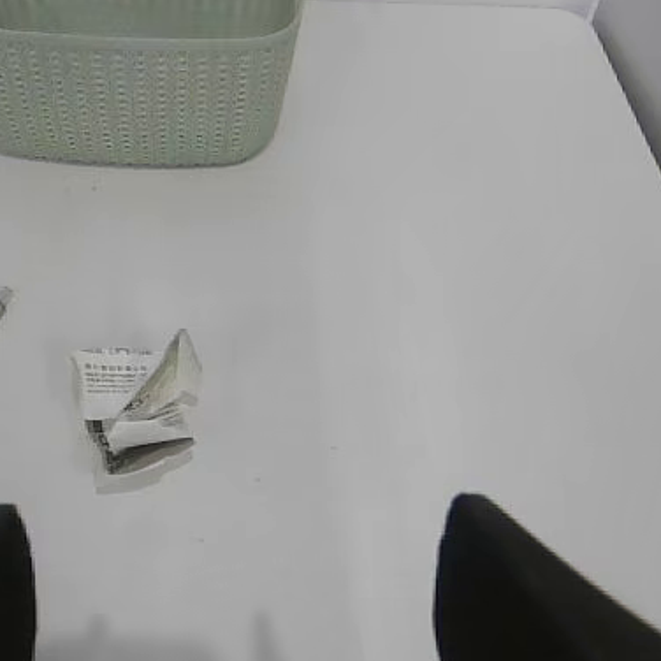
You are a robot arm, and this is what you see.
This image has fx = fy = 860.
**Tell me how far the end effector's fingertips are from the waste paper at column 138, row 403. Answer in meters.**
0.28 m

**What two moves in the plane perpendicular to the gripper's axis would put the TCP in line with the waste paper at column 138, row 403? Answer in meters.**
left 0.04 m, down 0.10 m

